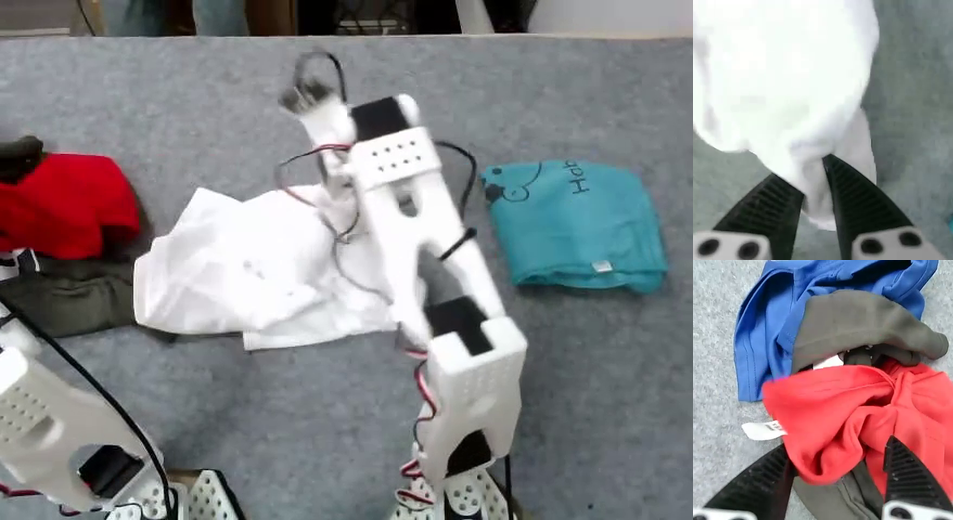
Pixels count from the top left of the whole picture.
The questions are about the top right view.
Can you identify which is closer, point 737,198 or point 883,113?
point 883,113

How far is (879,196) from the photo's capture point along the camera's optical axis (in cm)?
9.9

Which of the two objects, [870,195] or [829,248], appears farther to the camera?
[829,248]

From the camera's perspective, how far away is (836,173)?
0.117 metres

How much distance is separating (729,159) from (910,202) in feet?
0.560

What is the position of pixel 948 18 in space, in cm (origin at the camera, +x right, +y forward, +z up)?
(8.2, 15.8, 7.3)

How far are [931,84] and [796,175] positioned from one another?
4.85 inches

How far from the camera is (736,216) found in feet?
0.289

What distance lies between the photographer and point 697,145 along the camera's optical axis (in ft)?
0.712

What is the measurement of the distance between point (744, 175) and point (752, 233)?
15.5 centimetres

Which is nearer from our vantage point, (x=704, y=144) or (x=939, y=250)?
(x=704, y=144)

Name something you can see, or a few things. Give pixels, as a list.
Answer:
- white shirt (771, 71)

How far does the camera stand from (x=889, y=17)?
16.0 centimetres

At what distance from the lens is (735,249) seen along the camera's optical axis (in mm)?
72

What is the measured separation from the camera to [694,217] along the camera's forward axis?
0.850 feet

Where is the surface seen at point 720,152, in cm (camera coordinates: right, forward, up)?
(-8.9, 21.9, -2.0)

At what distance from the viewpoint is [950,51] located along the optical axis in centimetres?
16.7
